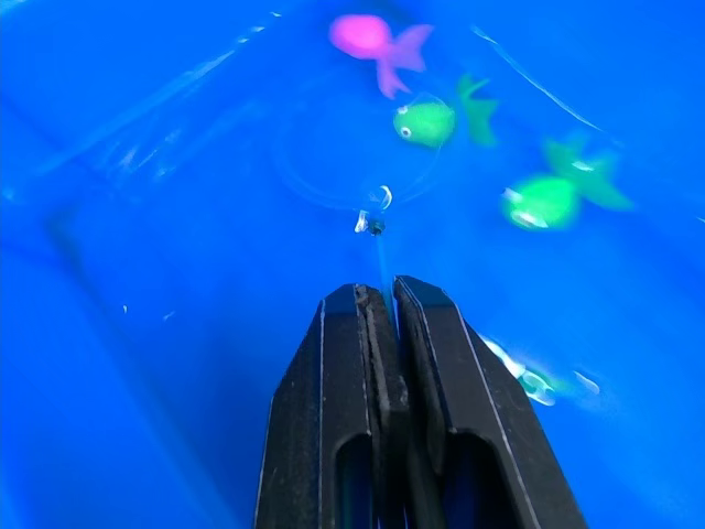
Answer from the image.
* **distance from camera to pixel (372, 401):** 62 mm
* **distance from camera to pixel (318, 327):** 73 mm
* **distance from camera to pixel (573, 373):** 127 mm
* **distance from camera to pixel (443, 86):** 157 mm
* **distance from camera to pixel (212, 162):** 157 mm
* **distance from camera to pixel (408, 396):** 70 mm
* **range to pixel (544, 377):** 127 mm
